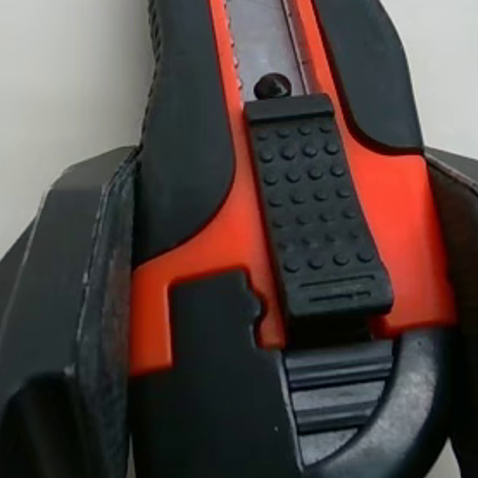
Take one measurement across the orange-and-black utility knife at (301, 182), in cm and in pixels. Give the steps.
Physical size ~ 3.5 cm
Opposite edges: (138, 182), (428, 182)
Size in pixels = 428 - 138 = 290 px
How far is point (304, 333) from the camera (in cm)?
7.2
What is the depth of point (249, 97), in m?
0.090
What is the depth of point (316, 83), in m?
0.089
